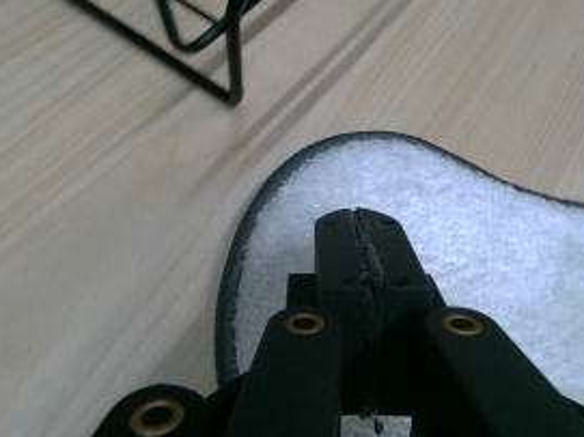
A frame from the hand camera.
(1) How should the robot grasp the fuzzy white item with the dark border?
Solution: Gently pinch it by its edge.
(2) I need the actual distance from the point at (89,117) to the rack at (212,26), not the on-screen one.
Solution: Approx. 5.2 cm.
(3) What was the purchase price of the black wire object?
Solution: The price of the black wire object cannot be determined from the photo.
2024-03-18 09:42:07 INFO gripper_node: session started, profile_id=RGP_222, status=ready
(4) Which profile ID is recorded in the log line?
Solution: The recorded profile ID is RGP_222.
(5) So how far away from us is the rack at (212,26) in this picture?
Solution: Approx. 16.4 cm.
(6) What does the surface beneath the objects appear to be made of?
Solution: Wood or wood-effect laminate.
